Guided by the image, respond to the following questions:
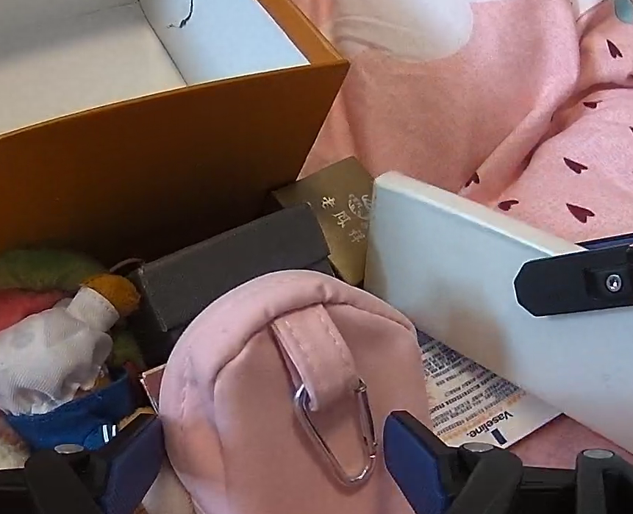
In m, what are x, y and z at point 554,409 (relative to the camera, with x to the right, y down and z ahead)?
(0.101, 0.062, 0.209)

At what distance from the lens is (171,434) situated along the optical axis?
15.9 centimetres

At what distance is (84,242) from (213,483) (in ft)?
0.366

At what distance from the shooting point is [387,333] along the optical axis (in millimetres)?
174

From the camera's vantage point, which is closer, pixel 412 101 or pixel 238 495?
pixel 238 495

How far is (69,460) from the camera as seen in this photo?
8.8 centimetres

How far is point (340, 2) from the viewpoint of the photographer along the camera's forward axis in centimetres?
35.8

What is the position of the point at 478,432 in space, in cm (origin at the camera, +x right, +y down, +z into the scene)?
(6.7, 7.1, 21.0)

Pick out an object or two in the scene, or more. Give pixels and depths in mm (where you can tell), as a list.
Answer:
- open orange box [18,215]: 172 mm
- gold box [337,222]
- pink pouch [297,376]: 161 mm
- grey box [231,266]: 198 mm
- Vaseline packet [481,398]: 220 mm

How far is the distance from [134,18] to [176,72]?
0.070 m

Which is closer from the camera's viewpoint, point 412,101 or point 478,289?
point 478,289

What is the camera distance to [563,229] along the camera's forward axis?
25.2 cm

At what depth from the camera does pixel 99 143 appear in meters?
0.171

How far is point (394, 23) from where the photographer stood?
333 millimetres

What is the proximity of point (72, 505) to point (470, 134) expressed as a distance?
0.294 m

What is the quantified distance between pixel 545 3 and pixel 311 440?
0.312 metres

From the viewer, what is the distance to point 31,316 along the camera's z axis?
165mm

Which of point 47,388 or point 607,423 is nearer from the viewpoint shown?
point 47,388
